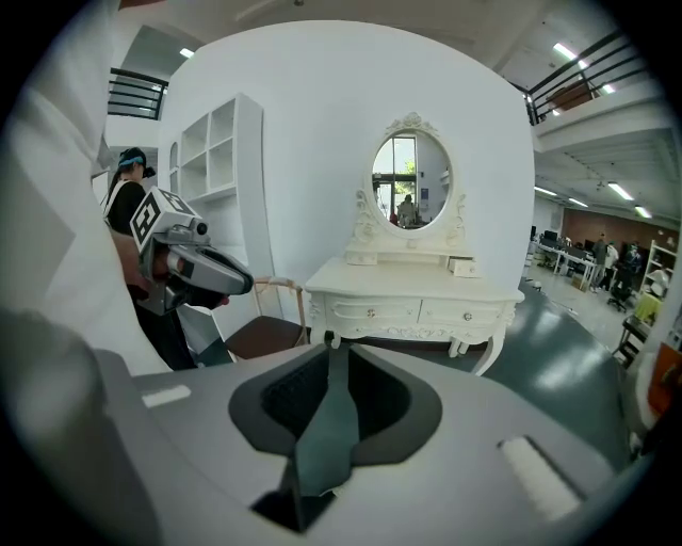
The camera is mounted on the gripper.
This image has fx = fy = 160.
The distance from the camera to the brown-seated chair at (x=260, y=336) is 848mm.
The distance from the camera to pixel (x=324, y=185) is 923mm.
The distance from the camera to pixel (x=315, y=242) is 1070mm.
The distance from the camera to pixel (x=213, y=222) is 1159mm.
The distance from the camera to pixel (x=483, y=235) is 803mm.
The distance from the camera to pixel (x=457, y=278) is 677mm.
